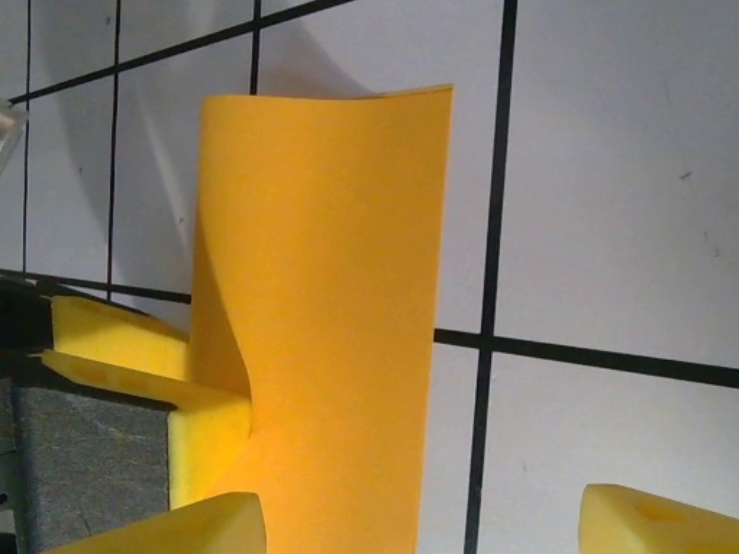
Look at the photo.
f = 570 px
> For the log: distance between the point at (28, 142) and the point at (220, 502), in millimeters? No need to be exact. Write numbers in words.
Three hundred twenty-three millimetres
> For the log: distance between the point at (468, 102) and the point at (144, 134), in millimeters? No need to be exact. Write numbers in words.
One hundred sixty-three millimetres
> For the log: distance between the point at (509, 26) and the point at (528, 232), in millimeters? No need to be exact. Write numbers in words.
Fifty-two millimetres
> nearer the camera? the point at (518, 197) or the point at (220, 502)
The point at (220, 502)
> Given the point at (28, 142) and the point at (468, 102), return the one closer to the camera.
The point at (468, 102)
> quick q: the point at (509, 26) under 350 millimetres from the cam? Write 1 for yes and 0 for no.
1
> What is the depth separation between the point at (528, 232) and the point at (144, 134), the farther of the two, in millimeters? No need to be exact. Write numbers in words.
One hundred seventeen millimetres
